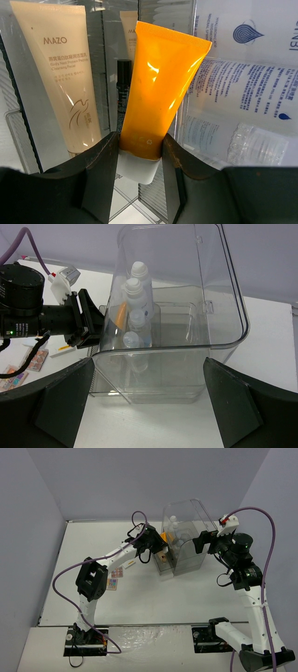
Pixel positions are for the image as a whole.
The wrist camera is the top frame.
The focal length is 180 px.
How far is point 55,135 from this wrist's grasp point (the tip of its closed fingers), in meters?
0.126

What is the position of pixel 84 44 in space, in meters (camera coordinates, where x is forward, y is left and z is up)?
(0.153, 0.053, 0.059)

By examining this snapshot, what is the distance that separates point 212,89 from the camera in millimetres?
125

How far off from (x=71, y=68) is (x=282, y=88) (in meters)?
0.146

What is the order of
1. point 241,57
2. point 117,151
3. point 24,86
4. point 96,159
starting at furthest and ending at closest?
point 24,86 → point 117,151 → point 241,57 → point 96,159

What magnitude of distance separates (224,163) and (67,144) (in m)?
0.140

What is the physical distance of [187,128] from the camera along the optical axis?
0.495ft

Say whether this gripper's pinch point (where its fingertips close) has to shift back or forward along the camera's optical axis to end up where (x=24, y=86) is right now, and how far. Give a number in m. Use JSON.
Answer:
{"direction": "forward", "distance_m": 0.036}

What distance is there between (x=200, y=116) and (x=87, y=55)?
0.353 ft

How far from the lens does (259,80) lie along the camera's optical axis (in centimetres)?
10.7

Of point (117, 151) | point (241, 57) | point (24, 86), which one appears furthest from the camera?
point (24, 86)

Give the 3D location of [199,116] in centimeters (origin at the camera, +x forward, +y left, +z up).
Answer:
(14.2, -4.1, -0.1)

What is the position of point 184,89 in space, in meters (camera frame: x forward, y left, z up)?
(0.117, -0.024, 0.016)

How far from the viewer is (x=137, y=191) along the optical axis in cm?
23.2

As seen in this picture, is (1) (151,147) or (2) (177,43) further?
(1) (151,147)

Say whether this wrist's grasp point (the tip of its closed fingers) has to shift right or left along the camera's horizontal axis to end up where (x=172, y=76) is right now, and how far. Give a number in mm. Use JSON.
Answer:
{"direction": "right", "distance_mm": 21}

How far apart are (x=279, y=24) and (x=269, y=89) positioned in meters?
0.034

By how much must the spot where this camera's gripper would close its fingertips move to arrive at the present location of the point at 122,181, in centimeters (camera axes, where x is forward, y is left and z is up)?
(10.2, 2.8, -7.5)

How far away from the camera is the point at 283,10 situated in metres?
0.092

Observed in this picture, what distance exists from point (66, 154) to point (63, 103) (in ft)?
0.361

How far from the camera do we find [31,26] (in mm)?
128

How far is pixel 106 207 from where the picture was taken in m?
0.104

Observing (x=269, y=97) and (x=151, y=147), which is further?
(x=151, y=147)

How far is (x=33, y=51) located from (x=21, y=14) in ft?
0.079

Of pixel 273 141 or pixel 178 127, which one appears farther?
pixel 178 127

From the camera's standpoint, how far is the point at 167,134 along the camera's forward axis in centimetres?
13.4

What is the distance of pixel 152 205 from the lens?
0.208 metres
